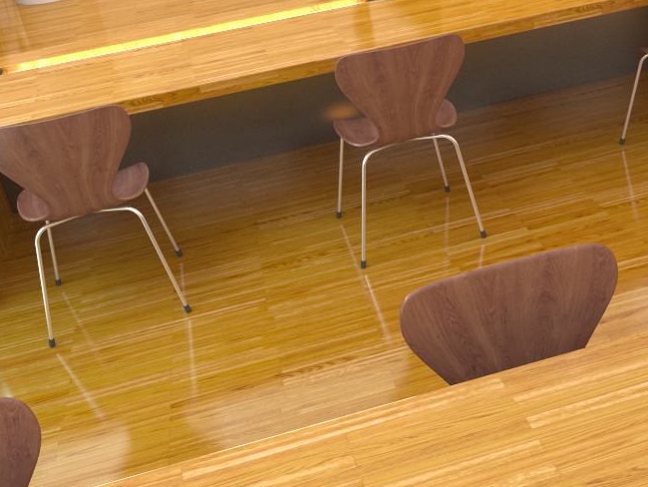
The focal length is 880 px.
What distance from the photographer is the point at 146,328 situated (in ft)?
8.93

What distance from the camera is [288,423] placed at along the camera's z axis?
2.25m

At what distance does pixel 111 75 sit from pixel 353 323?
3.80 feet

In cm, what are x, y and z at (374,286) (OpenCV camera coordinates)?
(16, 13, 272)

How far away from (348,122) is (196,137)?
92cm

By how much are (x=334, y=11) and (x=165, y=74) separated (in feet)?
2.32

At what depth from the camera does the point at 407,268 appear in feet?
9.11

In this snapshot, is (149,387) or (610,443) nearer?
(610,443)

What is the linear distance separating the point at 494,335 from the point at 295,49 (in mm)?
1641

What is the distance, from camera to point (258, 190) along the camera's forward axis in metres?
3.42

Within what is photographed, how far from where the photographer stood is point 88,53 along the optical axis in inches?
127

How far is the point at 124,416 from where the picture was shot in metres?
2.38

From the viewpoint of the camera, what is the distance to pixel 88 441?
91.4 inches

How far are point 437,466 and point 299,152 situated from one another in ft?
8.37

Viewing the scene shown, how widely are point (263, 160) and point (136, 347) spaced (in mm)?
1230

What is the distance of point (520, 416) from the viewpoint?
4.17 feet

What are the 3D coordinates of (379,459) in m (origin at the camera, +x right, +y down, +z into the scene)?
(0.08, 0.30, 1.25)

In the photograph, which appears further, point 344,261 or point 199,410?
point 344,261

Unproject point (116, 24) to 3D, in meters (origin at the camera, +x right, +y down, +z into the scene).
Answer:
(-1.00, -1.06, 4.36)

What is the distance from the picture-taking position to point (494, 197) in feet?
10.1

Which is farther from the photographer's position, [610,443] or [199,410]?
[199,410]

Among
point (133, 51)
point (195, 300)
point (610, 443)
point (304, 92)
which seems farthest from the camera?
point (304, 92)

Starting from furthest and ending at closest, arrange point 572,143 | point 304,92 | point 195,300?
point 304,92
point 572,143
point 195,300
